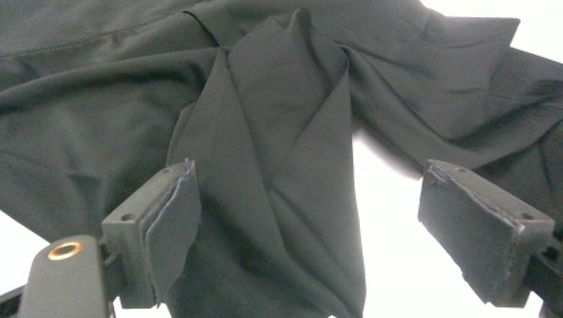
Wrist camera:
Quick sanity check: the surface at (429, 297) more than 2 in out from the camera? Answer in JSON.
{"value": true}
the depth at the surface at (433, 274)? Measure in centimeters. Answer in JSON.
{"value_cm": 14.7}
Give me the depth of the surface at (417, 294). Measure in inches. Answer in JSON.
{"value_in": 5.5}
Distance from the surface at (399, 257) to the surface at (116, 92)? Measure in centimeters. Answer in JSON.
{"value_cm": 18.9}
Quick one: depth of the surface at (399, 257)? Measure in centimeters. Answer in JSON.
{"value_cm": 15.0}
